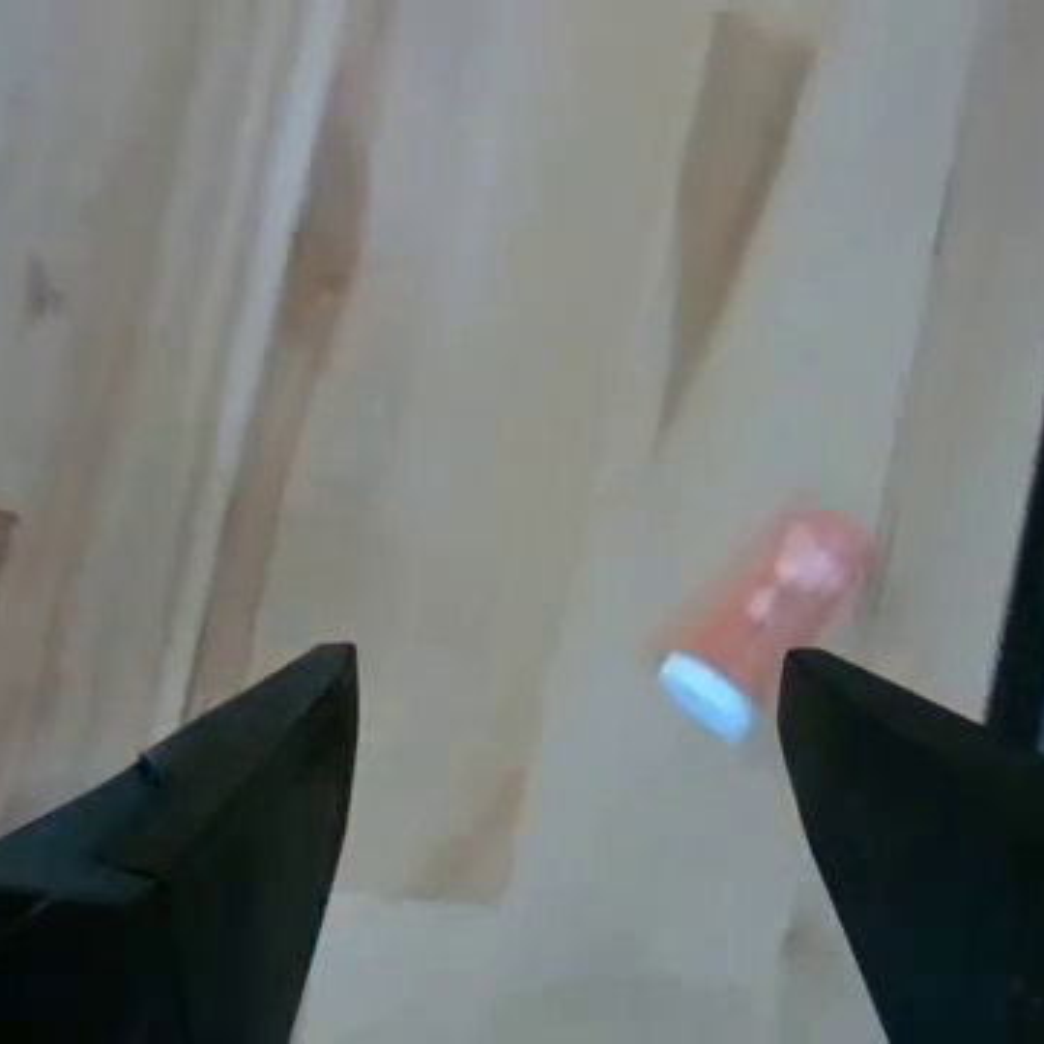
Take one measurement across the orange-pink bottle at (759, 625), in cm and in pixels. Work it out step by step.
Actual size ~ 7.5 cm
Edge pixels: (689, 714), (846, 516)
Size in pixels = sqrt((846 - 689)**2 + (714 - 516)**2) = 253 px
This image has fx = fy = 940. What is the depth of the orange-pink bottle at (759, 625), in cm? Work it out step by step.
Distance from the camera = focal length * actual size / size in pixels = 940 * 7.5 / 253 = 27.9 cm
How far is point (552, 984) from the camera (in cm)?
25.1
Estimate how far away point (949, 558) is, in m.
0.290
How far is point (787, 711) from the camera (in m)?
0.106
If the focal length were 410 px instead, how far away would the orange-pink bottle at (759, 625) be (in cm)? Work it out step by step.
Distance from the camera = focal length * actual size / size in pixels = 410 * 7.5 / 253 = 12.2 cm
